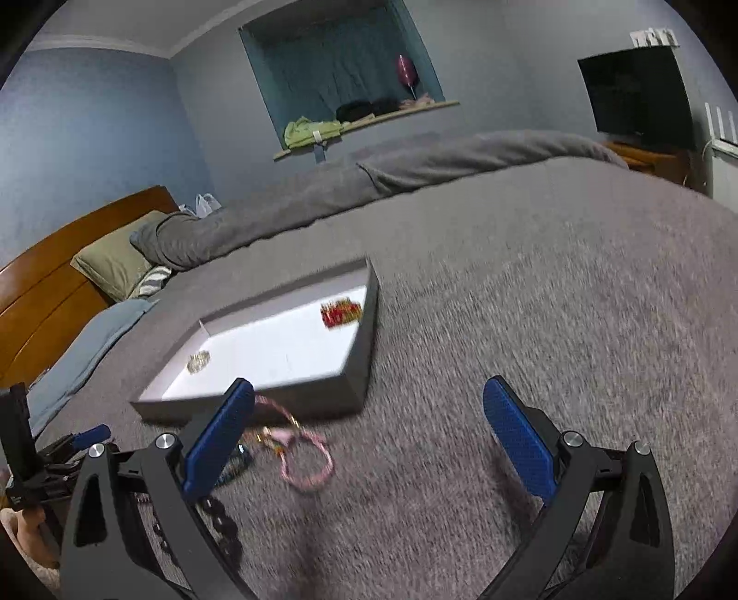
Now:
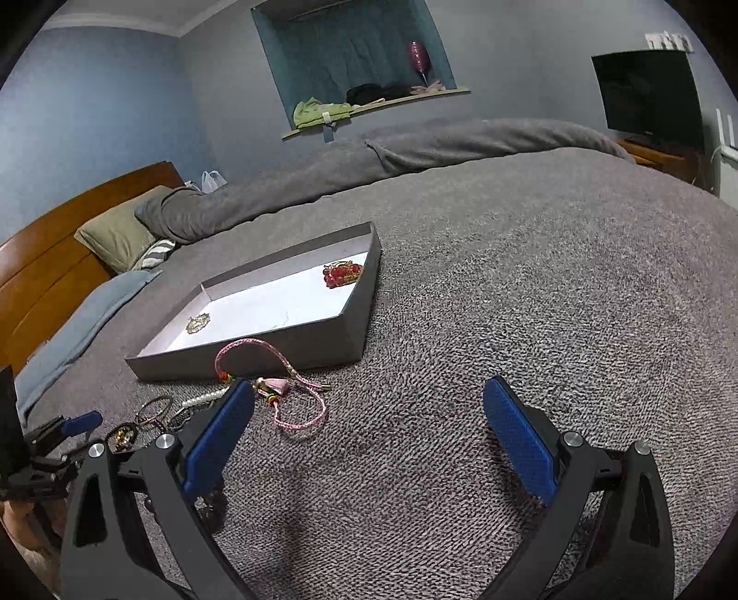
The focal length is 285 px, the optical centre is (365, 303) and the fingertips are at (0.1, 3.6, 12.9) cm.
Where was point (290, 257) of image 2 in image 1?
[287, 293]
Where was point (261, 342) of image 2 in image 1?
[264, 398]
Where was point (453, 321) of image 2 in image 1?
[453, 369]
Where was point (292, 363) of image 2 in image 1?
[295, 417]
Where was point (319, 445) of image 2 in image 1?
[327, 496]
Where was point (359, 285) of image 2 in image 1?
[358, 335]
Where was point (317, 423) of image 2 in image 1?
[324, 476]
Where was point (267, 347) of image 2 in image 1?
[270, 403]
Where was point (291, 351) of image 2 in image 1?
[294, 404]
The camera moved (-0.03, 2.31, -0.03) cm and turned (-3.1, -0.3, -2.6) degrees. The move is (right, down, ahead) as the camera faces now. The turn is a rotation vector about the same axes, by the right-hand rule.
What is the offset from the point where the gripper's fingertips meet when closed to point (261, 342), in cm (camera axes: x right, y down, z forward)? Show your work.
Same point in image 1: (264, 398)
Lens distortion: too large to triangulate
Depth by eye ≈ 17.3 cm
Right of the camera ≈ -6.6 cm
Down from the camera ≈ 2.5 cm
From the fingertips = (right, down, depth) − fingertips = (-6.6, 2.5, 17.3) − (0.1, 3.6, 12.9) = (-6.7, -1.1, 4.4) cm
Between the fingers? no
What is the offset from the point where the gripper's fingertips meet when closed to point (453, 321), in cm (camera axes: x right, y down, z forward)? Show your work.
Same point in image 1: (453, 369)
Lens distortion: small
With the camera's turn undone = (453, 369) rotated by (3.1, 0.3, 2.6) degrees = (451, 357)
Parallax in y = 357 − 321 = 36 px
Pixels from centre = 357 − 303 = 54 px
Depth = (focal length × move down − pixels from centre × move ahead) ÷ parallax = (285 × 2.31 − 54 × (-0.03)) ÷ 36 = (658.35 − (-1.62)) ÷ 36 = 659.97 ÷ 36 = 18.3 cm
Right of the camera ≈ 5.9 cm
Down from the camera ≈ 1.2 cm
From the fingertips = (right, down, depth) − fingertips = (5.9, 1.2, 18.3) − (0.1, 3.6, 12.9) = (5.8, -2.4, 5.4) cm
Between the fingers? no
